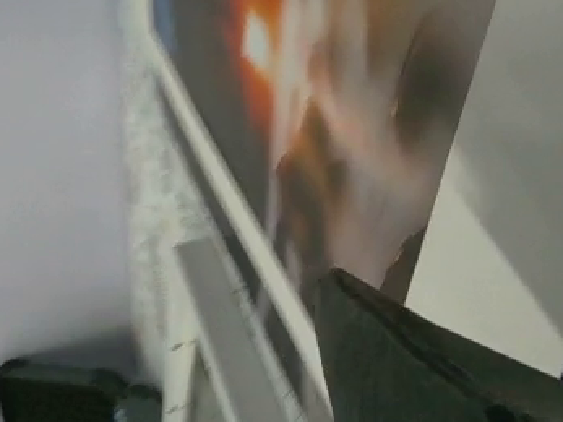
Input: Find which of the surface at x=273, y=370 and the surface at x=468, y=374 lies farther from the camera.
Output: The surface at x=273, y=370.
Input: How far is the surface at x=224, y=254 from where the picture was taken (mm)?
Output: ~413 millimeters.
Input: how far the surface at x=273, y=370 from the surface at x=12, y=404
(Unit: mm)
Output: ~687 millimeters.
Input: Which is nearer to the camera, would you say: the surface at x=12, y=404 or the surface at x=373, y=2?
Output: The surface at x=373, y=2.
